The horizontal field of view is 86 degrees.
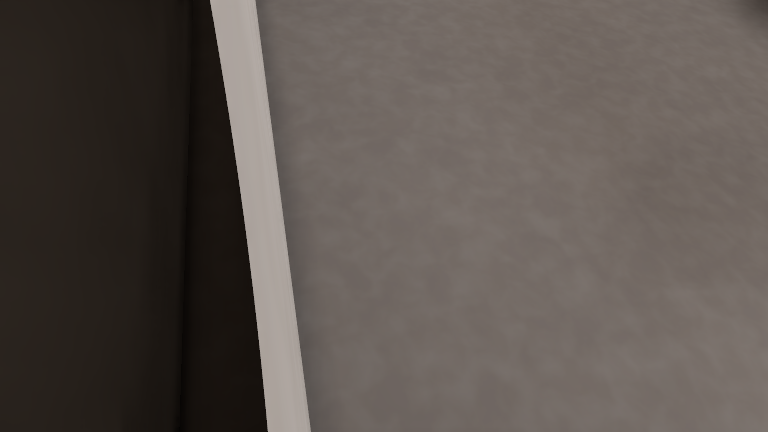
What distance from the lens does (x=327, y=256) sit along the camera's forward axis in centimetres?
65.3

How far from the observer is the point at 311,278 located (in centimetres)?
62.8

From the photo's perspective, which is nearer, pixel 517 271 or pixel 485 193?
pixel 517 271

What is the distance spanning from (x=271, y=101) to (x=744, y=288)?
93.1 centimetres

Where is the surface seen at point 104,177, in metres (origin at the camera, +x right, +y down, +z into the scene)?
(-0.252, -0.035, 0.374)

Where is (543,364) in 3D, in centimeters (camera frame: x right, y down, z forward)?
(22.7, 21.1, 59.1)

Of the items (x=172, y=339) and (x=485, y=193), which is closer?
(x=172, y=339)

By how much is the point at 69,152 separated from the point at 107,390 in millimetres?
188

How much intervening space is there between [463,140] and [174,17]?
23.66 inches

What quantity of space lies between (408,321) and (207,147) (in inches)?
18.82

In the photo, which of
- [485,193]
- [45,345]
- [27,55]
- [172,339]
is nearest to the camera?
[45,345]

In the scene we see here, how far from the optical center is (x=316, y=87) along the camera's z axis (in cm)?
89.4

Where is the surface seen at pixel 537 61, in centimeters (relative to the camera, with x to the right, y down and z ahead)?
(39.0, -39.3, 105.7)

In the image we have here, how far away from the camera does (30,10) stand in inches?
11.34

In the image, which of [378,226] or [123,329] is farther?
[378,226]

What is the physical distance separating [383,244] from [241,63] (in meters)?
0.648

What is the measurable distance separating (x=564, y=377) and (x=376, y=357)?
266mm

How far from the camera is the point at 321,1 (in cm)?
110.7

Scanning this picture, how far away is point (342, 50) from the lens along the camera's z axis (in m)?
0.986

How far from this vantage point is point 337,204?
71.6 cm

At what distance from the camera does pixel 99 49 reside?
40.1cm

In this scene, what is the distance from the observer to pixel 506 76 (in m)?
1.001

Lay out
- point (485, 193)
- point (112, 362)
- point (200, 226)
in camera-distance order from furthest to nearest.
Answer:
point (485, 193), point (200, 226), point (112, 362)
